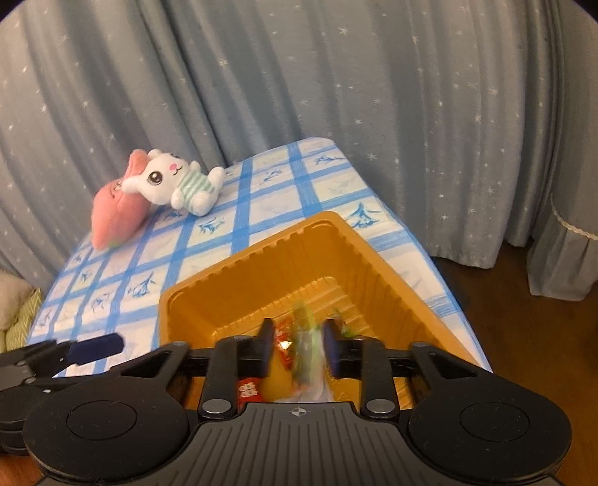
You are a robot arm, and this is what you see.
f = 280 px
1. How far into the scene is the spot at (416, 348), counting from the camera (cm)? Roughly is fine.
8 centimetres
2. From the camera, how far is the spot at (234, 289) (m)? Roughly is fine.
0.30 metres
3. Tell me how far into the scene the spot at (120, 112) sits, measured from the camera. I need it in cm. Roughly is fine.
62 centimetres
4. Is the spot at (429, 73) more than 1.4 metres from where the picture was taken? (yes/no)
no
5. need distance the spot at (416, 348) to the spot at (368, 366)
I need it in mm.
21 millimetres
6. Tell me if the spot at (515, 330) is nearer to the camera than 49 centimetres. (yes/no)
no
